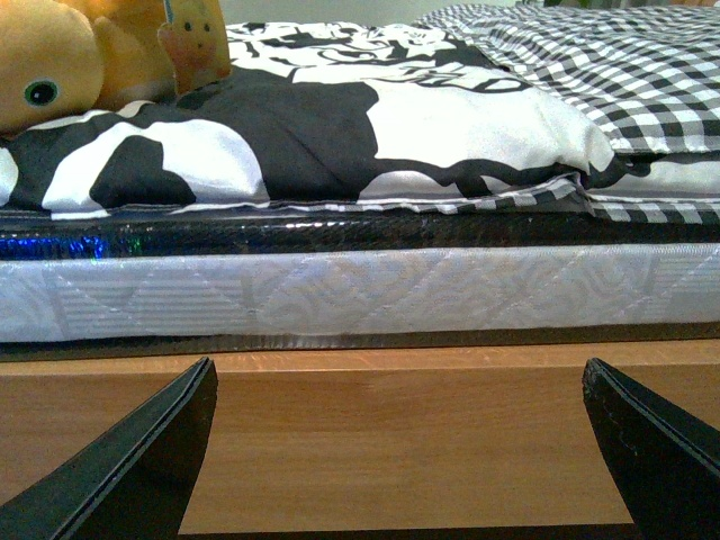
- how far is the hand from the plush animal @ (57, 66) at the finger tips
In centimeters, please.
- about 27.5 centimeters
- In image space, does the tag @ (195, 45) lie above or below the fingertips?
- above
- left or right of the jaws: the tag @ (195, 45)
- left
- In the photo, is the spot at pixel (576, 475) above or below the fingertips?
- below
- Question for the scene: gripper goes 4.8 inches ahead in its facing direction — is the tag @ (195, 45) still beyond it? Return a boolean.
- true
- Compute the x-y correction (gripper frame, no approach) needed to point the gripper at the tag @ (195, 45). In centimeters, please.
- left: 12.5 centimeters; up: 5.3 centimeters
